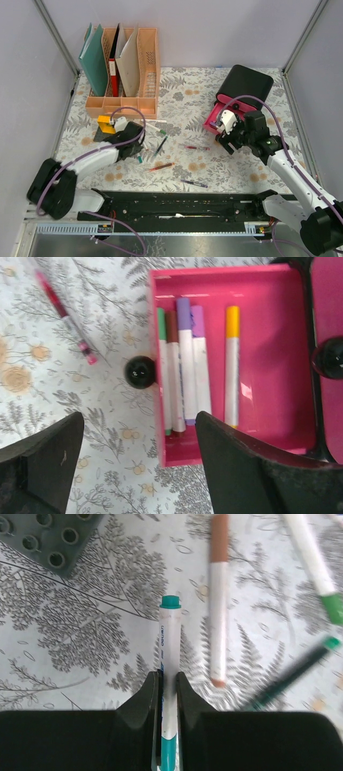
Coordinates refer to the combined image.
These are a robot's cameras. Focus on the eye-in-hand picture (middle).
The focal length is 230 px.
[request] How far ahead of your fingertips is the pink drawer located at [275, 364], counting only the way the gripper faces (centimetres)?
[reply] 8.9 centimetres.
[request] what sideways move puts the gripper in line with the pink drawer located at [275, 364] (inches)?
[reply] Right 5.5 inches.
